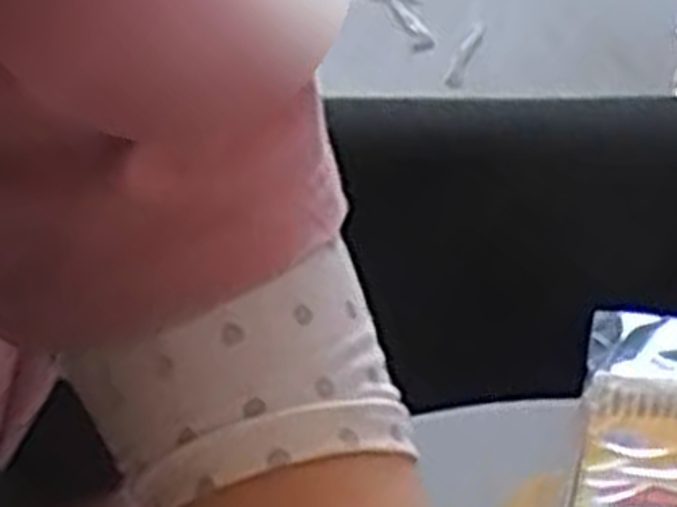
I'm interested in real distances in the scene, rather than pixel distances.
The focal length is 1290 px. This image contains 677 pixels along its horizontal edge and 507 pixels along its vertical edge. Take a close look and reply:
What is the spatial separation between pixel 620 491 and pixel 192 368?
15.2 centimetres

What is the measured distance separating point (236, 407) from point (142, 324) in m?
0.033

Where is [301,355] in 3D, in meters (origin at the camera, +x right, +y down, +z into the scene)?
(-0.008, 0.023, 0.294)

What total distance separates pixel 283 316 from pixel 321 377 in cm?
1.7

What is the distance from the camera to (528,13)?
1.663 m

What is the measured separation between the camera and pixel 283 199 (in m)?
0.308

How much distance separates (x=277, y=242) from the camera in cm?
30.5

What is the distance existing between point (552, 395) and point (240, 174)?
0.238 meters

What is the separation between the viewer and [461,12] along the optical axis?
1.704m

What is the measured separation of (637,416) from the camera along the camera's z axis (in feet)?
1.284

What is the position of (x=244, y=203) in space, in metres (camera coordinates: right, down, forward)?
(-0.021, -0.011, 0.306)

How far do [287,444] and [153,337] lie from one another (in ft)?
0.136

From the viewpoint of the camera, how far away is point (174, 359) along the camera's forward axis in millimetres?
295

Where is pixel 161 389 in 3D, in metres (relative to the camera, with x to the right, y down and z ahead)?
(-0.039, 0.031, 0.294)

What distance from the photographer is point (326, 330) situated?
0.990ft

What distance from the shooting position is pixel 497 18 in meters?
1.680

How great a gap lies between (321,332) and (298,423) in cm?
2.5

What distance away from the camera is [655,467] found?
377mm
